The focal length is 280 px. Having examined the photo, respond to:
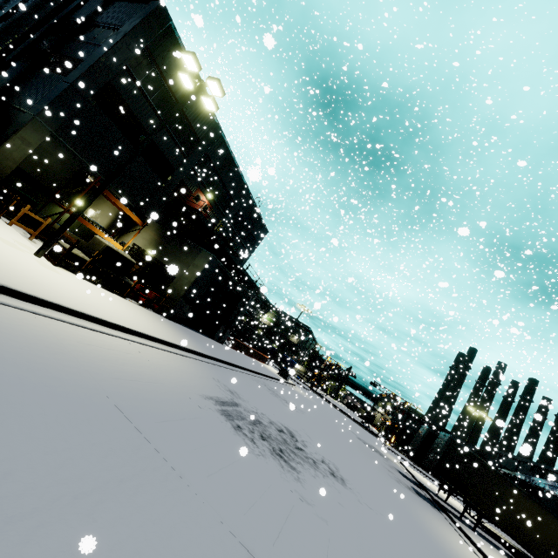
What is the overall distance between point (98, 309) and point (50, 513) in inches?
291

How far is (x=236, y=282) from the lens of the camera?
74.2ft

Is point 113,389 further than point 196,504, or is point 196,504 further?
point 113,389

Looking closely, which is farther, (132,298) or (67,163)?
(67,163)

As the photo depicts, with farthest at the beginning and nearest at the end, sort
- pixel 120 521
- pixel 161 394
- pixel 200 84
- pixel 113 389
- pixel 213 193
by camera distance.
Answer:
1. pixel 213 193
2. pixel 200 84
3. pixel 161 394
4. pixel 113 389
5. pixel 120 521

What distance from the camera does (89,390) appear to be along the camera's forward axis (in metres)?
4.81

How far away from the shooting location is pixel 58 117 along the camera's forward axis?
15.0 metres

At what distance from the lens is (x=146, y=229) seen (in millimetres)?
20719

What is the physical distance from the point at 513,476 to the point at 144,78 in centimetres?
4555

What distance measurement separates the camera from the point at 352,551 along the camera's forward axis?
5.56 m

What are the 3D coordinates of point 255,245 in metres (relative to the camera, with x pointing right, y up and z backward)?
(-3.21, 4.50, -37.38)

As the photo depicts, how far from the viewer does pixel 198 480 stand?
442cm

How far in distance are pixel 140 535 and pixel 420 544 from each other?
10310 mm

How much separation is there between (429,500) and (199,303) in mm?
21608

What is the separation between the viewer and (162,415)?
5695mm

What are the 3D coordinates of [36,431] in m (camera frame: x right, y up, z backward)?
(-2.86, -1.79, -3.28)

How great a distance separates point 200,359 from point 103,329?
5859 millimetres

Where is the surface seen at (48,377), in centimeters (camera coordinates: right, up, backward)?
(-362, -155, -438)

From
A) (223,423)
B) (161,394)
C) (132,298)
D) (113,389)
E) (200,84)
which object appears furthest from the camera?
(132,298)

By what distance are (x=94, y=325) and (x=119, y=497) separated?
19.4ft

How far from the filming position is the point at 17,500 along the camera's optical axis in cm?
246

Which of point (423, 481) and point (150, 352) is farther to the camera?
point (423, 481)

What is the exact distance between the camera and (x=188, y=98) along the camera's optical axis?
1209 cm
